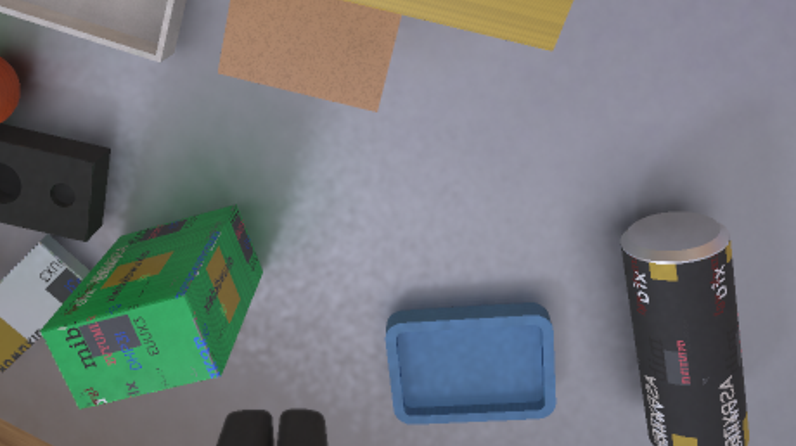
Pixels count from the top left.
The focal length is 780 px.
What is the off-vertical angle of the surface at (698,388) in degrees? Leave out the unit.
83
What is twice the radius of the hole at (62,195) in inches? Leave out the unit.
0.6
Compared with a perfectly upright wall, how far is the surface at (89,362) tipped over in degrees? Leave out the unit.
90
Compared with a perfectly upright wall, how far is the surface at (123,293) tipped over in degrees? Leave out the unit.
0
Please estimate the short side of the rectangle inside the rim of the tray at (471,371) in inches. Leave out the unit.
2.3
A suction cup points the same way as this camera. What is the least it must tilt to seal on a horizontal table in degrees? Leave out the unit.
24
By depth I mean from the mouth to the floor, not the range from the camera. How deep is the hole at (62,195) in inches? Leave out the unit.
0.2
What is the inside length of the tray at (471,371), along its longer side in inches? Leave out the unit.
3.3
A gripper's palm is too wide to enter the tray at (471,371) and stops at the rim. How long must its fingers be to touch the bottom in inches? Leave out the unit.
0.3
